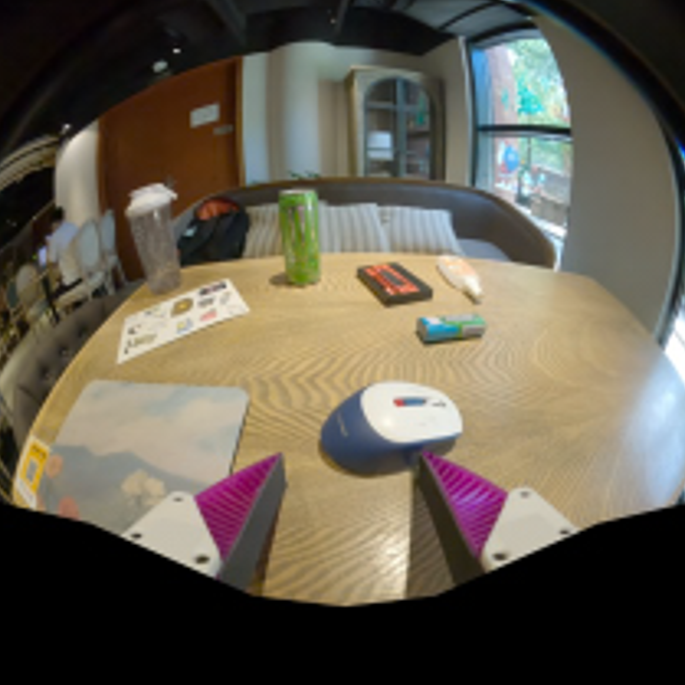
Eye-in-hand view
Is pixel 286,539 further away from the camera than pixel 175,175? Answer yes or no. No.
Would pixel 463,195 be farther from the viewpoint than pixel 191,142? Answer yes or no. No.
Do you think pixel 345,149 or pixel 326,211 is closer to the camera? Pixel 326,211.
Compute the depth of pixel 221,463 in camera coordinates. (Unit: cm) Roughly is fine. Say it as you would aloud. Twenty centimetres.
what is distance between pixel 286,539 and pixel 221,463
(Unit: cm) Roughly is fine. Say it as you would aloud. Eight centimetres.
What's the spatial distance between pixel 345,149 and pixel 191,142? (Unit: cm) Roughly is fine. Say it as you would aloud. One hundred sixty-eight centimetres.
